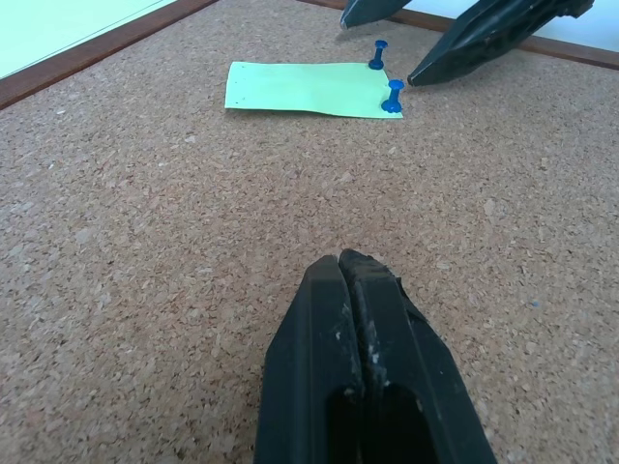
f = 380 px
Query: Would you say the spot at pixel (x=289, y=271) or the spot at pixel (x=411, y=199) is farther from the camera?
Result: The spot at pixel (x=411, y=199)
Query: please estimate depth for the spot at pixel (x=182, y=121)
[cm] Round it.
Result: 15 centimetres
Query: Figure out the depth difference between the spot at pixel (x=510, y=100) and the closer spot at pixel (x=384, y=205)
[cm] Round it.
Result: 5 centimetres
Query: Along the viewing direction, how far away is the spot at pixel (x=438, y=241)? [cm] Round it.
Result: 12 centimetres
